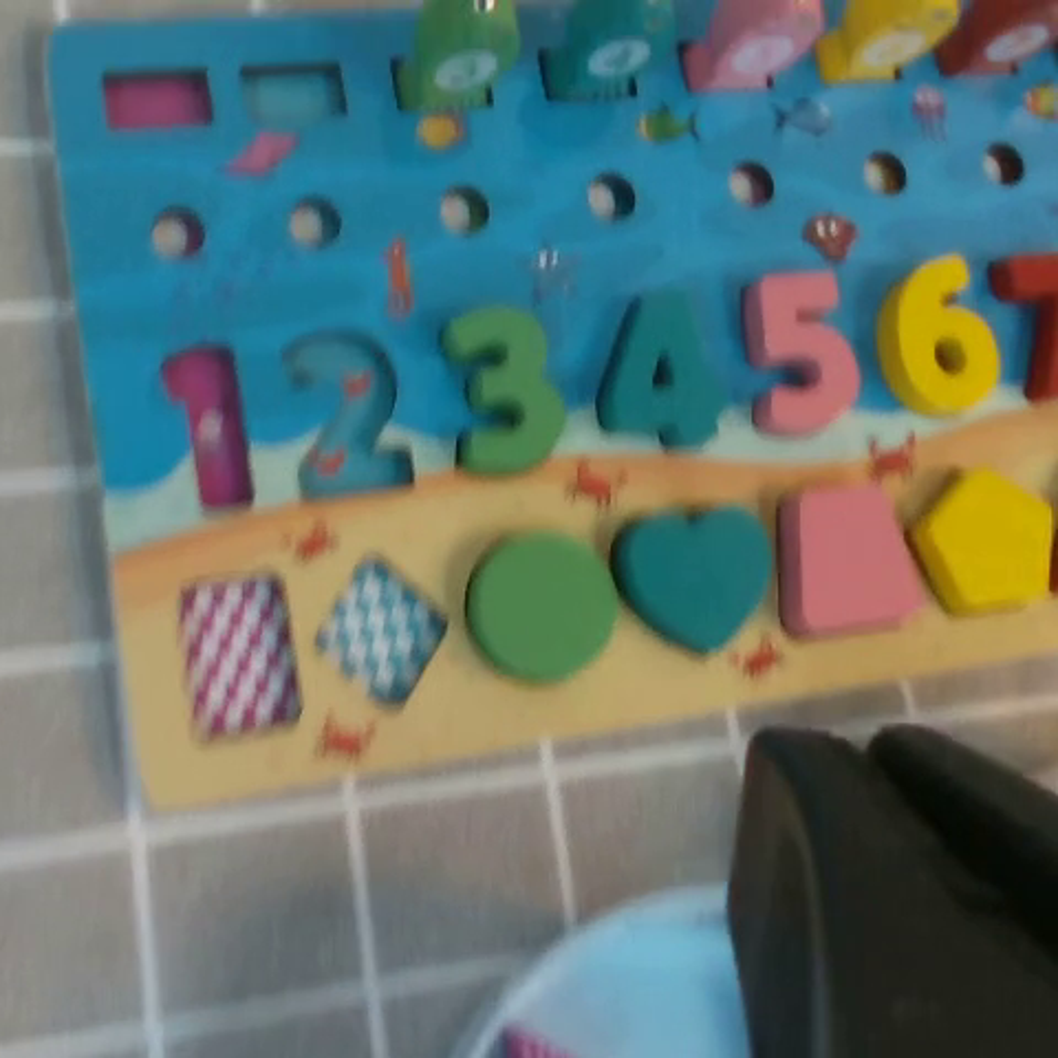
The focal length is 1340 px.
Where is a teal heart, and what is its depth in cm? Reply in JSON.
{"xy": [697, 580], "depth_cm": 31.3}
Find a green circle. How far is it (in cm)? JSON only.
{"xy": [538, 607], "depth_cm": 30.5}
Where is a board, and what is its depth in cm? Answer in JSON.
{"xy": [287, 287], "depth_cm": 31.6}
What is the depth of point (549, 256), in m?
0.331
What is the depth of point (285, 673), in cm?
29.8
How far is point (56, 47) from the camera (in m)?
0.318
